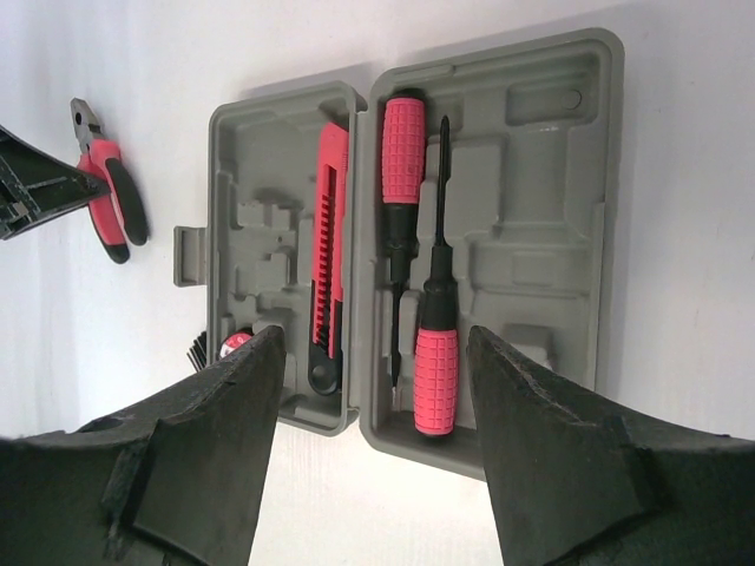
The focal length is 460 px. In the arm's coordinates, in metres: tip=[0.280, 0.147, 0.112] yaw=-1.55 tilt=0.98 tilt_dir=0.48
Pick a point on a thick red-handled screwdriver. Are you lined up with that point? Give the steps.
Thick red-handled screwdriver: at (437, 354)
Going straight down, the gripper lands at: (479, 307)
Gap right in the picture ≈ -0.015 m
Gap up in the picture ≈ -0.022 m
Picture right, in the arm's axes = (cos(yaw), sin(yaw)) = (cos(-1.55), sin(-1.55)) = (0.021, -1.000)
Picture up, in the arm's axes = (-sin(yaw), cos(yaw)) = (1.000, 0.021)
Move = gap right × picture right + gap up × picture up = -0.015 × (0.021, -1.000) + (-0.022) × (1.000, 0.021) = (-0.022, 0.015) m
Target = tip + move = (0.280, 0.147) + (-0.022, 0.015) = (0.258, 0.162) m
Length of the move = √((-0.022)² + 0.015²) = 0.027 m
Lined up (within 0.02 m)? 0.027 ≥ 0.02, so no
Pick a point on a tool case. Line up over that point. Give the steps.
Tool case: at (533, 106)
Going straight down, the gripper lands at: (479, 307)
Gap right in the picture ≈ 0.025 m
Gap up in the picture ≈ 0.095 m
Picture right, in the arm's axes = (cos(yaw), sin(yaw)) = (cos(-1.55), sin(-1.55)) = (0.021, -1.000)
Picture up, in the arm's axes = (-sin(yaw), cos(yaw)) = (1.000, 0.021)
Move = gap right × picture right + gap up × picture up = 0.025 × (0.021, -1.000) + 0.095 × (1.000, 0.021) = (0.096, -0.023) m
Target = tip + move = (0.280, 0.147) + (0.096, -0.023) = (0.376, 0.124) m
Length of the move = √(0.096² + (-0.023)²) = 0.099 m
Lined up to begin with (within 0.02 m)? 0.099 ≥ 0.02, so no
